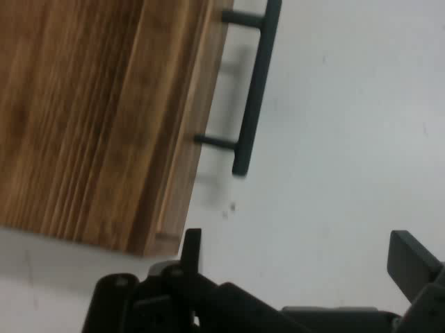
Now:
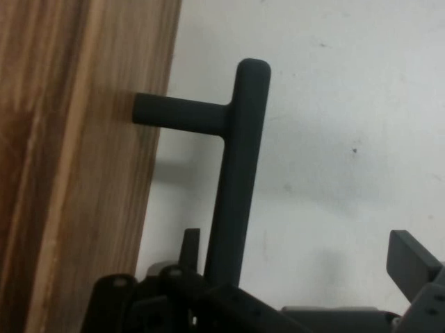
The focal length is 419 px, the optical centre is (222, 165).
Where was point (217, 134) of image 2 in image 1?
[259, 28]
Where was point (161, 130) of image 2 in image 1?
[224, 46]
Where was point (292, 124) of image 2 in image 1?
[294, 46]
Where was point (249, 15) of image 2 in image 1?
out of view
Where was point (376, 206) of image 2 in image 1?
[336, 88]
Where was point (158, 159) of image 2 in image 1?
[222, 61]
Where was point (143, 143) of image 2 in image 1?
[220, 41]
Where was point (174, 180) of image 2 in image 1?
[230, 72]
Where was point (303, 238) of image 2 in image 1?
[297, 103]
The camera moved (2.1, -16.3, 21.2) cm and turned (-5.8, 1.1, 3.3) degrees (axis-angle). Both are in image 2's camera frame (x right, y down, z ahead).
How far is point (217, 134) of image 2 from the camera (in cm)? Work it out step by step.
Same point in image 1: (259, 28)
Lens distortion: small
With the camera's turn undone = (259, 28) rotated by (5.8, -1.1, -3.3) degrees = (243, -22)
Parallax in y = -22 − 134 = -156 px
Pixels from centre = -22 − 165 = -187 px
Depth = (focal length × move down − pixels from centre × move ahead) ÷ parallax = (419 × (-16.3) − (-187) × 21.2) ÷ (-156) = (-6829.7 − (-3964.4)) ÷ (-156) = -2865.3 ÷ (-156) = 18.4 cm
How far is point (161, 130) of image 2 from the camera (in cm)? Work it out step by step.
Same point in image 1: (224, 46)
Lens distortion: small
With the camera's turn undone = (224, 46) rotated by (5.8, -1.1, -3.3) degrees = (208, -1)
Parallax in y = -1 − 130 = -131 px
Pixels from centre = -1 − 165 = -166 px
Depth = (focal length × move down − pixels from centre × move ahead) ÷ parallax = (419 × (-16.3) − (-166) × 21.2) ÷ (-131) = (-6829.7 − (-3519.2)) ÷ (-131) = -3310.5 ÷ (-131) = 25.3 cm
